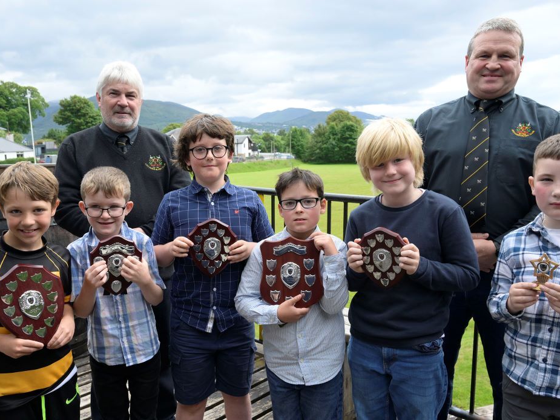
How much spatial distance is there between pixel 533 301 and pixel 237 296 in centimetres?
137

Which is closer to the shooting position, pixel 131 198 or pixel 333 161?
pixel 131 198

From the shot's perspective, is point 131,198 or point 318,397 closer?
point 318,397

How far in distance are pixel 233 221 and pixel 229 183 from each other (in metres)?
0.24

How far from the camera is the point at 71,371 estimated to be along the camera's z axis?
2223mm

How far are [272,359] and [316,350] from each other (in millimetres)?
238

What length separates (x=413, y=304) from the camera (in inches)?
77.6

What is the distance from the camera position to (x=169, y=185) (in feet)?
9.93

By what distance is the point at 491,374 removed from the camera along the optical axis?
241 centimetres

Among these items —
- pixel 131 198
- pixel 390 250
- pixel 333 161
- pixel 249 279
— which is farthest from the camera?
pixel 333 161

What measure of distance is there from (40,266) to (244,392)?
1297 millimetres

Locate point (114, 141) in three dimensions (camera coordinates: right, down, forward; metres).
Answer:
(-1.13, -0.47, 2.94)

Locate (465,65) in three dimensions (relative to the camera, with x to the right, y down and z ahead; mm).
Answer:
(1111, -863, 2501)

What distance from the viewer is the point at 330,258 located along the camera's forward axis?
202cm

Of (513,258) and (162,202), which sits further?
(162,202)

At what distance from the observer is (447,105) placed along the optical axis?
260 cm

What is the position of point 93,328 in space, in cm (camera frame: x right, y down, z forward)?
(-100, 64, 231)

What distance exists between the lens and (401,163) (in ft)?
6.43

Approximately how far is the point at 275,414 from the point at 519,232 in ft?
5.07

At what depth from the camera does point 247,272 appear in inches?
88.1

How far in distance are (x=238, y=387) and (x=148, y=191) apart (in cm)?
140

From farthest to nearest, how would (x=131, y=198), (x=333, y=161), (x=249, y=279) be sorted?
1. (x=333, y=161)
2. (x=131, y=198)
3. (x=249, y=279)

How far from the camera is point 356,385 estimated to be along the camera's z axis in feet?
6.88
